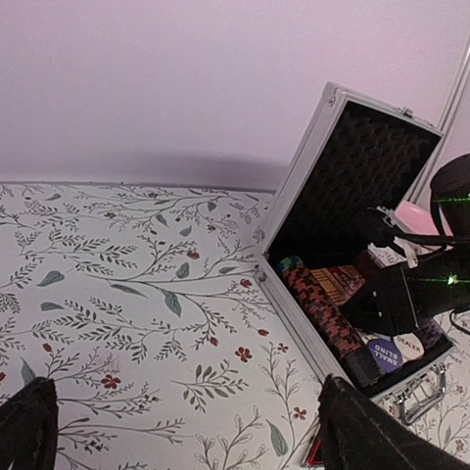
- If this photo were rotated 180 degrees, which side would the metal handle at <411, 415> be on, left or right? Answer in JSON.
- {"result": "left"}
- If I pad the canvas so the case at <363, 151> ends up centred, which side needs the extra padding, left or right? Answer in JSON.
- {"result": "right"}
